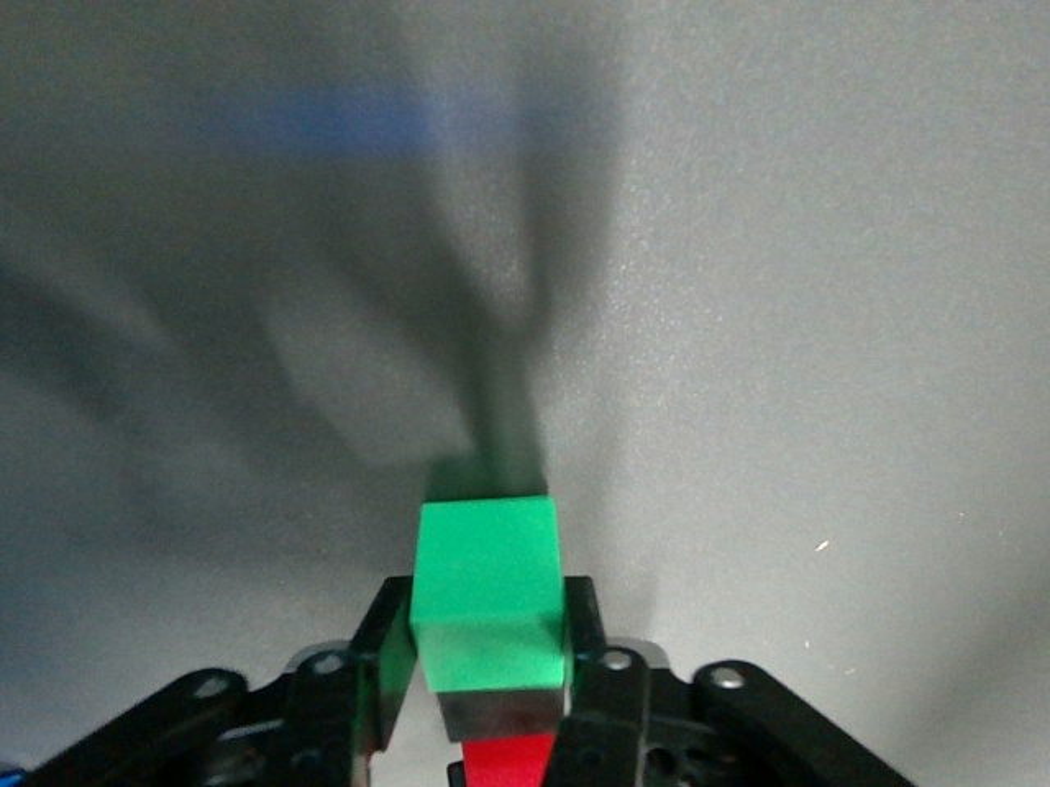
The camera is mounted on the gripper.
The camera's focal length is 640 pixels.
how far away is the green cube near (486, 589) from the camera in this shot About 14.2 centimetres from the camera.
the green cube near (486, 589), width About 3.4 centimetres.
